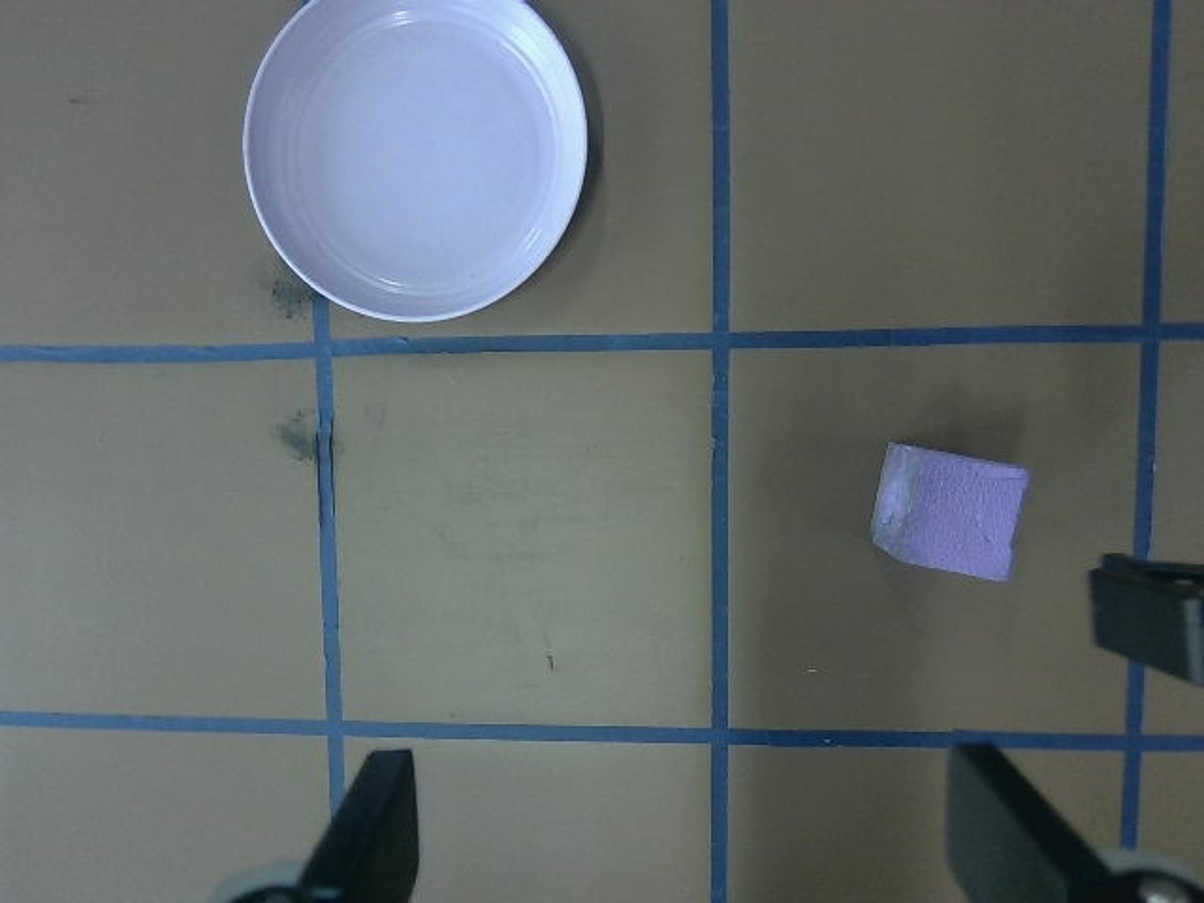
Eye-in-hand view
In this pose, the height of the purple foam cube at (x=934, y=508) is 6.4 cm.
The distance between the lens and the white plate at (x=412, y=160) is 51.1 cm.
